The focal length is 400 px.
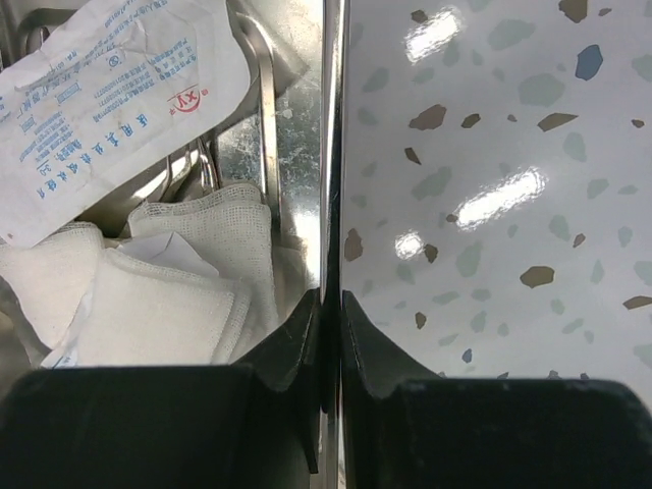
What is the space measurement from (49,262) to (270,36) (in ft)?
0.482

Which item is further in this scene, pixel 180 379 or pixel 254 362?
pixel 254 362

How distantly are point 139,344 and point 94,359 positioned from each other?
0.019 metres

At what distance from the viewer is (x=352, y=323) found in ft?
0.350

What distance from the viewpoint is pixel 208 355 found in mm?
146

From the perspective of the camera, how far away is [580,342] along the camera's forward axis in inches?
9.79

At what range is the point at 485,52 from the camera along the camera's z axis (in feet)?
0.669

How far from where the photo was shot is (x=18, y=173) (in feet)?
0.459

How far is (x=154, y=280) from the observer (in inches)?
5.74

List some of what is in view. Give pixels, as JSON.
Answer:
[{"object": "white packet", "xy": [123, 71]}, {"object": "steel tray", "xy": [328, 153]}]

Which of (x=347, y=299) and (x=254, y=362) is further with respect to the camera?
(x=347, y=299)

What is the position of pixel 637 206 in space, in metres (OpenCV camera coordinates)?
(0.164, -0.024, 0.214)

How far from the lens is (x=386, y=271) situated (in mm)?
259

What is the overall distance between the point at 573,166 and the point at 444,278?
9.5 centimetres

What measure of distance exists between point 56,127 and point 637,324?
308 millimetres

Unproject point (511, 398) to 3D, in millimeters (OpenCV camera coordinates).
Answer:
(14, 12, 32)

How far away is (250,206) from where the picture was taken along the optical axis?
0.495ft

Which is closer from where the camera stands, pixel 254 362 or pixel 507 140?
pixel 254 362
